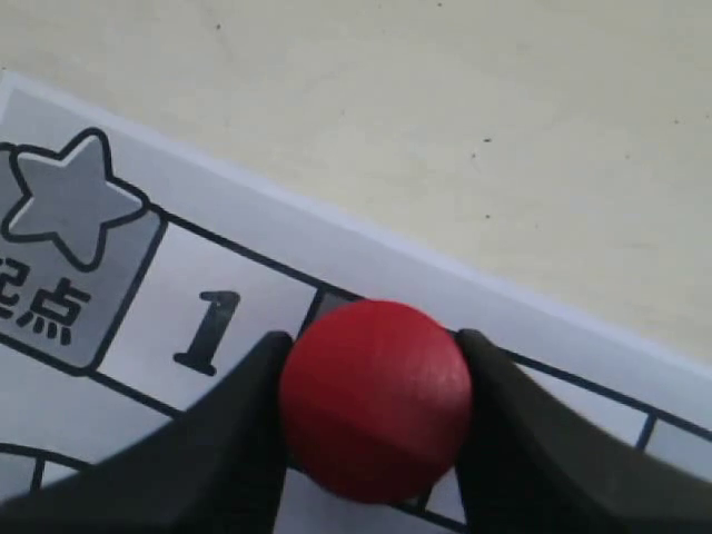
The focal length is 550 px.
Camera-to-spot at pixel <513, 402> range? 86 millimetres.
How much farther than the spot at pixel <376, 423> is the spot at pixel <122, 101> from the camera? 64 millimetres.
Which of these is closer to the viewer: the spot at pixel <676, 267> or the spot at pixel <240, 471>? The spot at pixel <240, 471>.
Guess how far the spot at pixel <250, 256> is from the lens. 153 millimetres.
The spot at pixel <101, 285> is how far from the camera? 151 millimetres.
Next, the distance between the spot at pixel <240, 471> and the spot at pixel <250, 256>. 85 millimetres.
